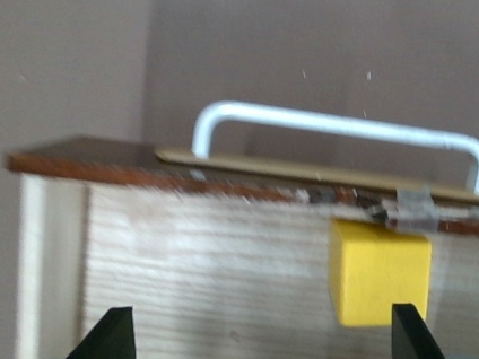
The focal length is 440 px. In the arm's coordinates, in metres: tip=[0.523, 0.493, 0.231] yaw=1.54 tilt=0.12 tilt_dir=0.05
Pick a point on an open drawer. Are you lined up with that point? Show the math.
Open drawer: at (268, 266)
Where the gripper would land: (272, 206)
Gap right in the picture ≈ -0.003 m
Gap up in the picture ≈ -0.041 m
Picture right, in the arm's axes = (cos(yaw), sin(yaw)) = (cos(1.54), sin(1.54)) = (0.031, 1.000)
Picture up, in the arm's axes = (-sin(yaw), cos(yaw)) = (-1.000, 0.031)
Move = gap right * picture right + gap up * picture up = -0.003 * (0.031, 1.000) + (-0.041) * (-1.000, 0.031) = (0.041, -0.004) m
Target = tip + move = (0.523, 0.493) + (0.041, -0.004) = (0.564, 0.489) m
Length of the move = sqrt(0.041^2 + (-0.004)^2) = 0.041 m
Lined up (within 0.02 m)? 0.041 >= 0.02, so no
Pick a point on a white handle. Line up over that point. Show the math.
White handle: at (343, 127)
Where the gripper would land: (272, 206)
Gap right in the picture ≈ 0.041 m
Gap up in the picture ≈ 0.055 m
Picture right, in the arm's axes = (cos(yaw), sin(yaw)) = (cos(1.54), sin(1.54)) = (0.031, 1.000)
Picture up, in the arm's axes = (-sin(yaw), cos(yaw)) = (-1.000, 0.031)
Move = gap right * picture right + gap up * picture up = 0.041 * (0.031, 1.000) + 0.055 * (-1.000, 0.031) = (-0.054, 0.043) m
Target = tip + move = (0.523, 0.493) + (-0.054, 0.043) = (0.469, 0.536) m
Length of the move = sqrt((-0.054)^2 + 0.043^2) = 0.069 m
Lined up before moving (within 0.02 m)? 0.069 >= 0.02, so no
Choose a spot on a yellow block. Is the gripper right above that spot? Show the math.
Yellow block: at (379, 273)
Where the gripper would land: (272, 206)
Gap right in the picture ≈ 0.055 m
Gap up in the picture ≈ -0.013 m
Picture right, in the arm's axes = (cos(yaw), sin(yaw)) = (cos(1.54), sin(1.54)) = (0.031, 1.000)
Picture up, in the arm's axes = (-sin(yaw), cos(yaw)) = (-1.000, 0.031)
Move = gap right * picture right + gap up * picture up = 0.055 * (0.031, 1.000) + (-0.013) * (-1.000, 0.031) = (0.015, 0.055) m
Target = tip + move = (0.523, 0.493) + (0.015, 0.055) = (0.538, 0.548) m
Length of the move = sqrt(0.015^2 + 0.055^2) = 0.057 m
Lined up (within 0.02 m)? 0.057 >= 0.02, so no
